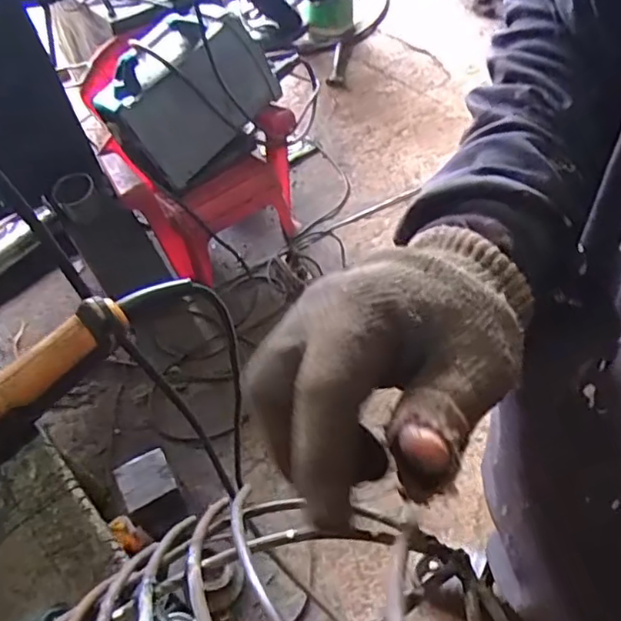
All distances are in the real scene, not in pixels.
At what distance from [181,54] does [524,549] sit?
4.223 ft

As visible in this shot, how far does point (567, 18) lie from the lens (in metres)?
0.295

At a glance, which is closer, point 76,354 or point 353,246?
point 76,354

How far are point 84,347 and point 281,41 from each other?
6.405 ft

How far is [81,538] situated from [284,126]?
134.7 centimetres

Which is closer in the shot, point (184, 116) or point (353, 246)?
point (184, 116)

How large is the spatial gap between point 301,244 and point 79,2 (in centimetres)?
75.1

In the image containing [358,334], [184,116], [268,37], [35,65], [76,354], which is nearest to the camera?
[358,334]

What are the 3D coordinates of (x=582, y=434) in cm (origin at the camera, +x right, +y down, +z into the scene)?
(11.6, 5.3, 25.8)

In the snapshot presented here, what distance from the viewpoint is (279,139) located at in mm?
1471

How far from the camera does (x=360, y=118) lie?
1899 millimetres

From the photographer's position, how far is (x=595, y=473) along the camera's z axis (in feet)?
0.812

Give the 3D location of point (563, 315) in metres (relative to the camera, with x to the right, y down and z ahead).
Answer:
(0.121, 0.003, 0.287)

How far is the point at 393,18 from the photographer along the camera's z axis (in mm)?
2185

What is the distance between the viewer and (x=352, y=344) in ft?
0.700

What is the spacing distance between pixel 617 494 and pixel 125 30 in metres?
1.464

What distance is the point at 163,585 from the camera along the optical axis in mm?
252

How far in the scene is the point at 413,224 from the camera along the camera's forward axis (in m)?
0.308

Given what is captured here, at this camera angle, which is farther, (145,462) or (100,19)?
(100,19)

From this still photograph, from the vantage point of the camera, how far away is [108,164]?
1419mm

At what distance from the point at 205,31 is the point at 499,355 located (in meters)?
1.299

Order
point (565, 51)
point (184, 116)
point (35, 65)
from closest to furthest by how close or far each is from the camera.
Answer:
point (565, 51) < point (35, 65) < point (184, 116)

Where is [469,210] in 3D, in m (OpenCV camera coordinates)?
(0.075, -0.048, 0.286)
